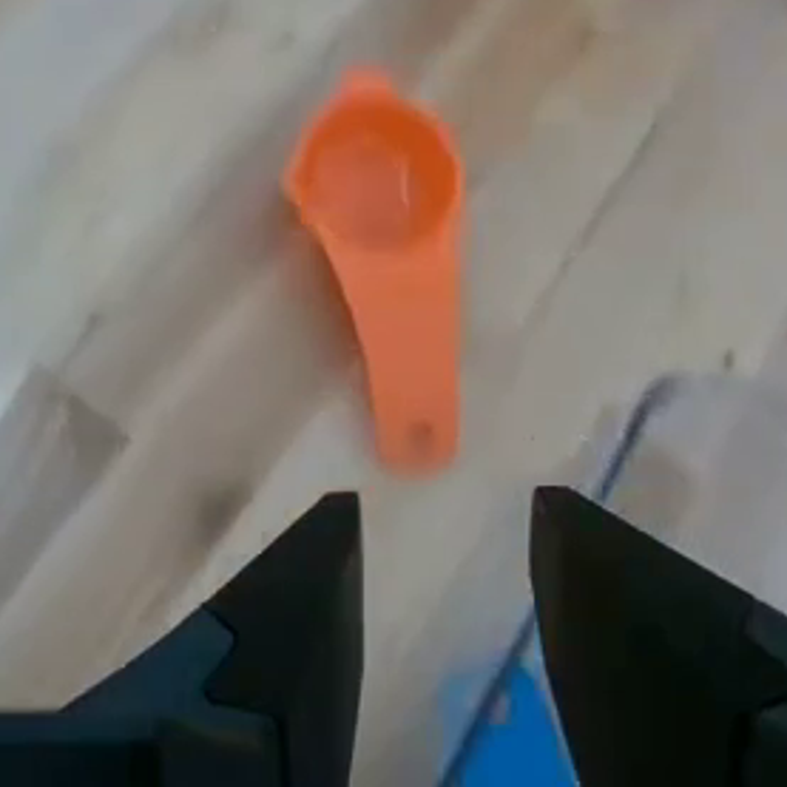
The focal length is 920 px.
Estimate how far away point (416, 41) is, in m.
0.369
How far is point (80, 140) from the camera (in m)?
0.323
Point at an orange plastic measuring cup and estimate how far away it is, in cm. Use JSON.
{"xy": [373, 177], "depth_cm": 33.2}
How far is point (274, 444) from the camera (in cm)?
31.4
